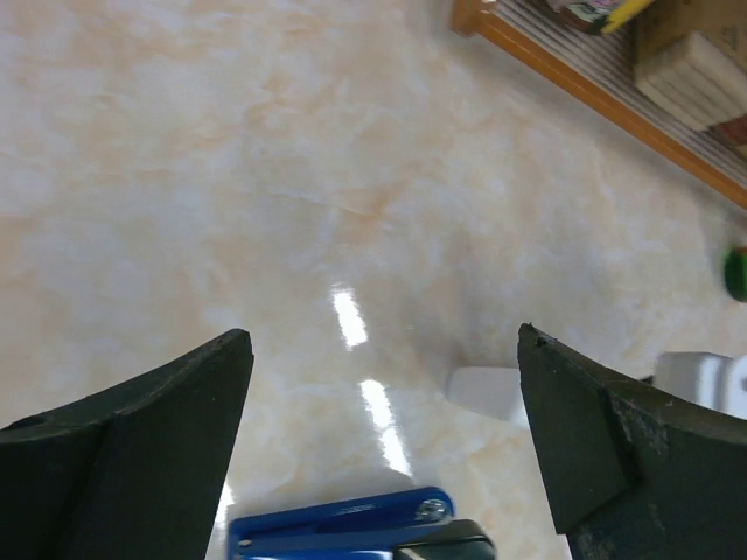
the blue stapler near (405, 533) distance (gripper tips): 0.168 m
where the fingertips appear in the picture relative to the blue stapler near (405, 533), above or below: above
